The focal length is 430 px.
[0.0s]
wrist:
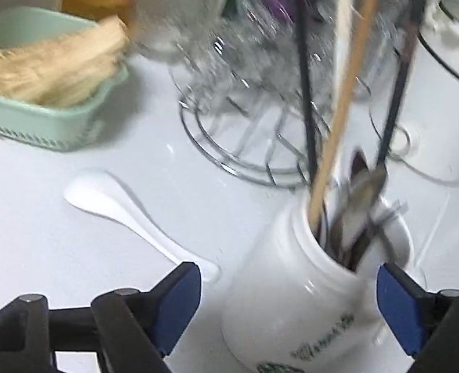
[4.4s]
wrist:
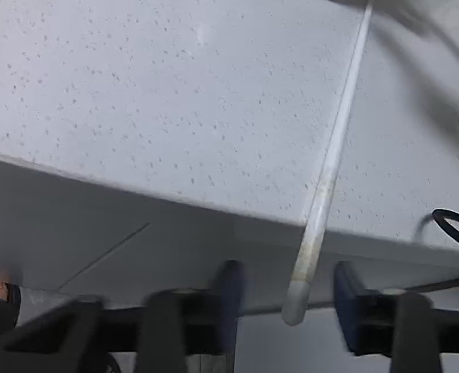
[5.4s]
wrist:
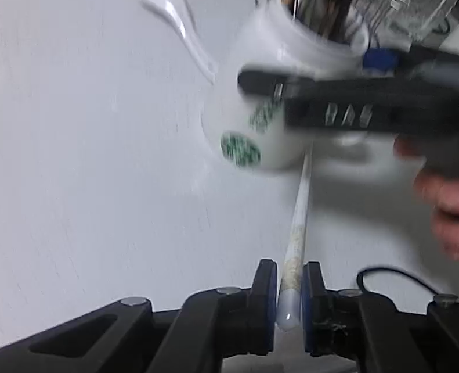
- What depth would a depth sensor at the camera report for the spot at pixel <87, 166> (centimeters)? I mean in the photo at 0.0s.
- approx. 35.4 centimetres
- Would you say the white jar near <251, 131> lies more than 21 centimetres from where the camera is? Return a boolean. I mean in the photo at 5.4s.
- true
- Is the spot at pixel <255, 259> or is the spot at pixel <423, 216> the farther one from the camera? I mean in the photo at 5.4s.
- the spot at pixel <423, 216>
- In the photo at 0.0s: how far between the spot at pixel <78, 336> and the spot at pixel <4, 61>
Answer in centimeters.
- approx. 30.4 centimetres
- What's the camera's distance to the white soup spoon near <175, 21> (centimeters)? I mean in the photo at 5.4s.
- approx. 38.3 centimetres
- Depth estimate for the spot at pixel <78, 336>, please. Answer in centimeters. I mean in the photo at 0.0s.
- approx. 9.5 centimetres
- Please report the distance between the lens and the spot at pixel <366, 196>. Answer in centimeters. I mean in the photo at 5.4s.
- approx. 37.0 centimetres
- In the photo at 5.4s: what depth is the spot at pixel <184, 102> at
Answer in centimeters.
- approx. 35.1 centimetres
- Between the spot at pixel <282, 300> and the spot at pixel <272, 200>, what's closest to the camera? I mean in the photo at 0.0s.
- the spot at pixel <282, 300>
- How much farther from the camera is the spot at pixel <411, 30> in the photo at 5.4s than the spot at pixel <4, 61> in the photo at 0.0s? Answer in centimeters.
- 21.7 centimetres
